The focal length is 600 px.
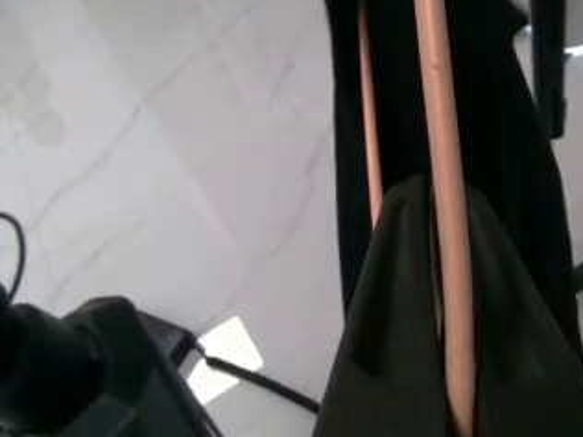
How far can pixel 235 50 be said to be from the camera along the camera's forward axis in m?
2.031

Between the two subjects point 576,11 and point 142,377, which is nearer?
point 142,377

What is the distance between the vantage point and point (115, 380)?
0.498 metres

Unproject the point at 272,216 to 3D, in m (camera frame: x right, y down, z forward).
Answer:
(-0.041, -0.007, 1.520)

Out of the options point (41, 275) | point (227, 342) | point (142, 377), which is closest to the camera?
point (142, 377)

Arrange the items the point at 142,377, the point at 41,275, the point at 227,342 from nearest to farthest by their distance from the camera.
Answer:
the point at 142,377 < the point at 227,342 < the point at 41,275

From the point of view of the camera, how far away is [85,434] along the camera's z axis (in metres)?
0.484

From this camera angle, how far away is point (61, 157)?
202.2cm

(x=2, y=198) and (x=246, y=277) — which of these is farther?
(x=2, y=198)

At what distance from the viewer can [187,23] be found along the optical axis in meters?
2.260

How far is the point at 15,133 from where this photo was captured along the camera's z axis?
7.300 feet

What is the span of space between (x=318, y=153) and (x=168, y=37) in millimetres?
959

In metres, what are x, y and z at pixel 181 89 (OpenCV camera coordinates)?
(-0.346, -0.424, 2.008)

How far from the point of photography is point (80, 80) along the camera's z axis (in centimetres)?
229.1

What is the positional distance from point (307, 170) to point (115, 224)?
557 mm

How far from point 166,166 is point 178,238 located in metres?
0.293

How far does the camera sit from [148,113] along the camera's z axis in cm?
199.3

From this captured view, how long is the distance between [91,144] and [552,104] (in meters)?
1.579

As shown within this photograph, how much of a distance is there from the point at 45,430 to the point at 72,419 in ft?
0.067

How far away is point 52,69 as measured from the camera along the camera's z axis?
7.983 feet

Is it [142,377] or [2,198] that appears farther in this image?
[2,198]

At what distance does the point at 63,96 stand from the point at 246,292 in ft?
4.162

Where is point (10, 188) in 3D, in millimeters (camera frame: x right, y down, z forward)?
(-873, -96, 2024)
